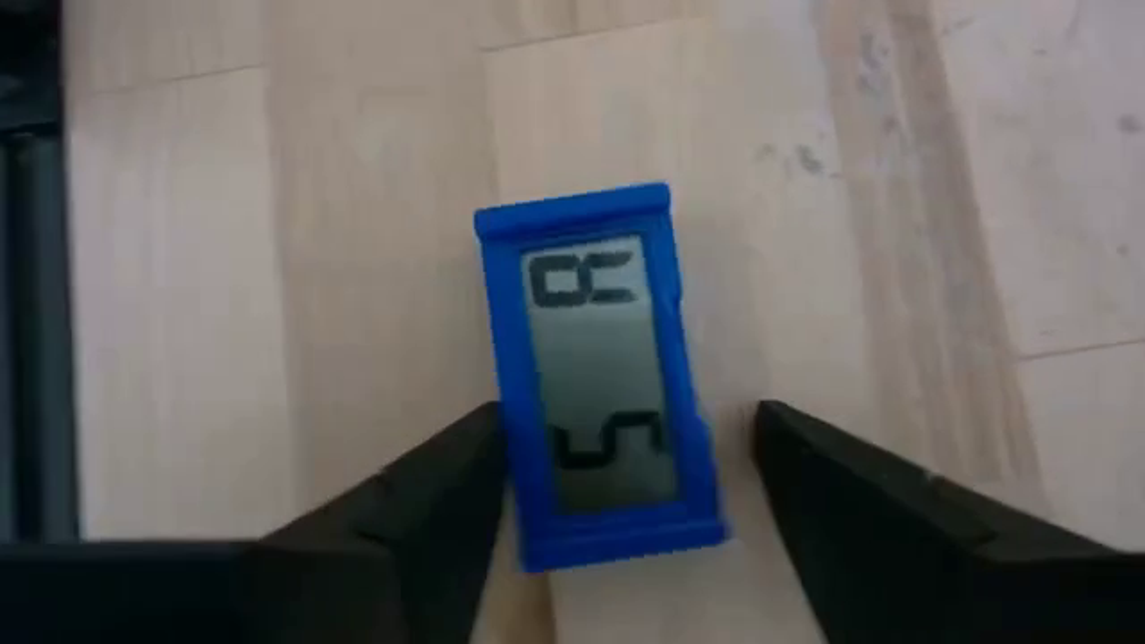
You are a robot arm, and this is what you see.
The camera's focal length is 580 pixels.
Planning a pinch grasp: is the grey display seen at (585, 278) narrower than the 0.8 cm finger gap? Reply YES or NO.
NO
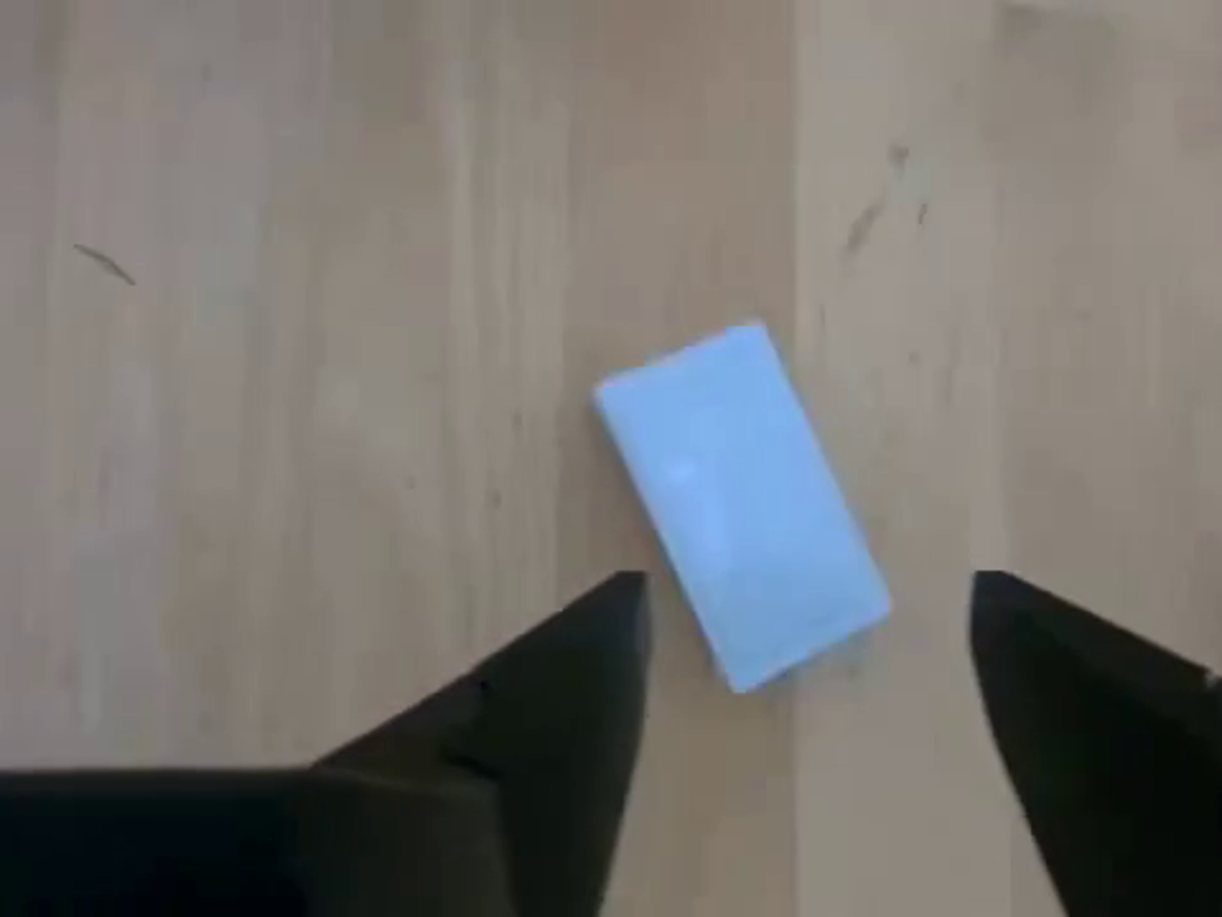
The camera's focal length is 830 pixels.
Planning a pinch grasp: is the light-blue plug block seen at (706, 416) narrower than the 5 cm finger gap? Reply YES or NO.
YES
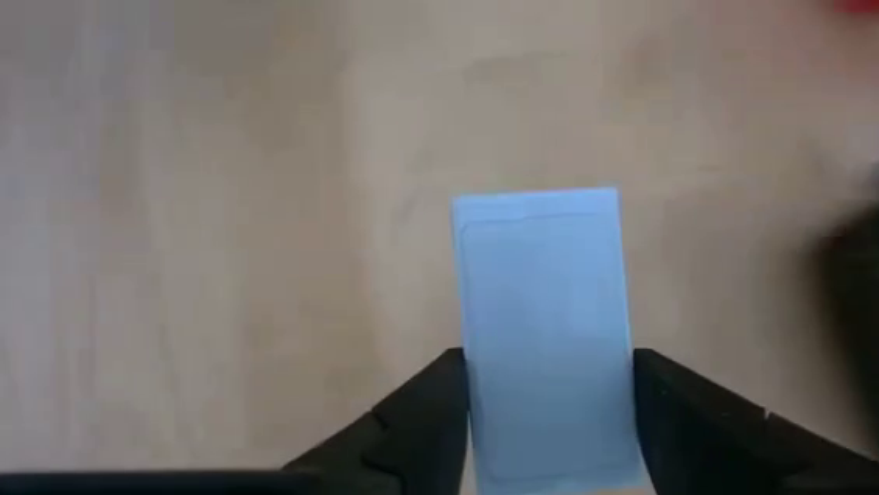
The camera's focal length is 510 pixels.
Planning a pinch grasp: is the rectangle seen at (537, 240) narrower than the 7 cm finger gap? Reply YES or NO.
YES
